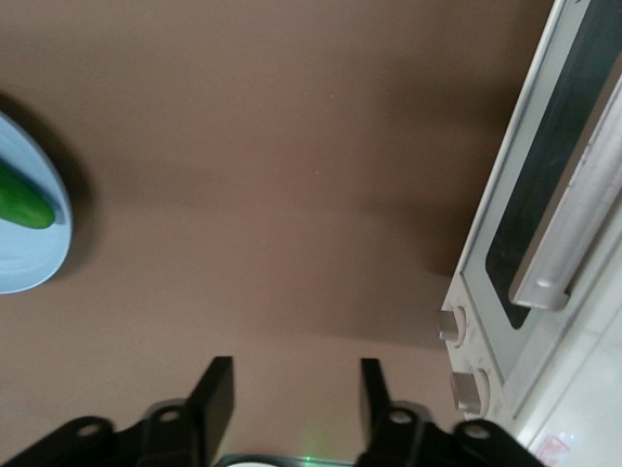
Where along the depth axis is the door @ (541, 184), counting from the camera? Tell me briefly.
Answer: The estimated depth of the door @ (541, 184) from the camera is 28.2 cm.
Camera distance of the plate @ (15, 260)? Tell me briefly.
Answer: The range from the camera to the plate @ (15, 260) is 46.0 cm.
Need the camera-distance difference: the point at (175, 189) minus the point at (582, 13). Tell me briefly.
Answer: The extra depth of the point at (175, 189) over the point at (582, 13) is 15.5 cm.
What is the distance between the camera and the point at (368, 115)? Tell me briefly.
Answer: In this image, the depth of the point at (368, 115) is roughly 36.5 cm.
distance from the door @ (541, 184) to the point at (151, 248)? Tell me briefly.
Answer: The 3D distance between the door @ (541, 184) and the point at (151, 248) comes to 37.5 cm.
